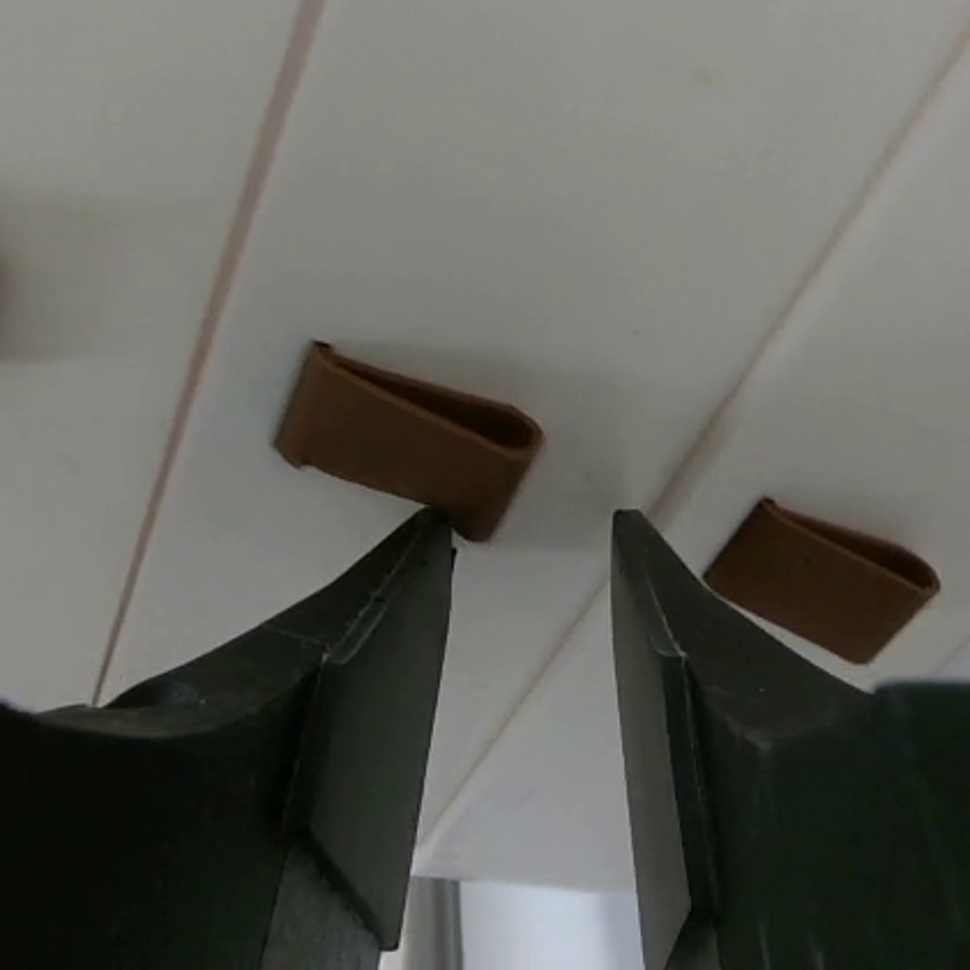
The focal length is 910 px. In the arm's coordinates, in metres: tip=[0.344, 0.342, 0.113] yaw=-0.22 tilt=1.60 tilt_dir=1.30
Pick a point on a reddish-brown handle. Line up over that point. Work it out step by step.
Reddish-brown handle: pixel (832, 584)
Spot straight below the gripper: (528, 526)
Error right in the image: about 0.015 m
Error up in the image: about -0.003 m
Image right, in the arm's axes = (cos(yaw), sin(yaw)) = (cos(-0.22), sin(-0.22)) = (0.976, -0.218)
Image up, in the arm's axes = (-sin(yaw), cos(yaw)) = (0.218, 0.976)
Move = error right * image right + error up * image up = 0.015 * (0.976, -0.218) + (-0.003) * (0.218, 0.976) = (0.014, -0.006) m
Goal = tip + move = (0.344, 0.342) + (0.014, -0.006) = (0.358, 0.336) m
Distance to move = sqrt(0.014^2 + (-0.006)^2) = 0.015 m
Lined up before moving (within 0.02 m)? 0.015 < 0.02, so yes
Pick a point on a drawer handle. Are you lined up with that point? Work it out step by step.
Drawer handle: pixel (448, 450)
Spot straight below the gripper: (528, 526)
Error right in the image: about 0.015 m, after correcting for the viewing angle (in raw pixels, the point is left of the landing spot)
Error up in the image: about -0.003 m
Image right, in the arm's axes = (cos(yaw), sin(yaw)) = (cos(-0.22), sin(-0.22)) = (0.976, -0.218)
Image up, in the arm's axes = (-sin(yaw), cos(yaw)) = (0.218, 0.976)
Move = error right * image right + error up * image up = 0.015 * (0.976, -0.218) + (-0.003) * (0.218, 0.976) = (0.014, -0.006) m
Goal = tip + move = (0.344, 0.342) + (0.014, -0.006) = (0.358, 0.336) m
Distance to move = sqrt(0.014^2 + (-0.006)^2) = 0.015 m
Lined up (within 0.02 m)? 0.015 < 0.02, so yes
